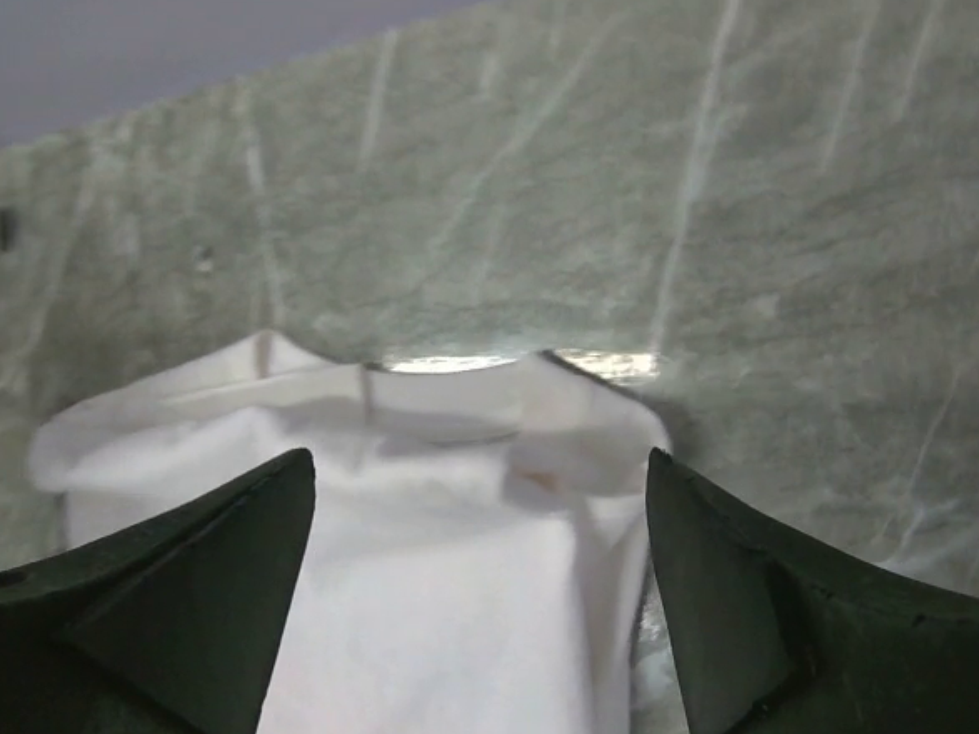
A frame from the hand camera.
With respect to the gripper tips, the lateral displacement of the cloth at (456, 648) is 1.2 centimetres left.
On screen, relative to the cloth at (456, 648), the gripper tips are higher.
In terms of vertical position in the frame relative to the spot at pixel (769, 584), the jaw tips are further up.
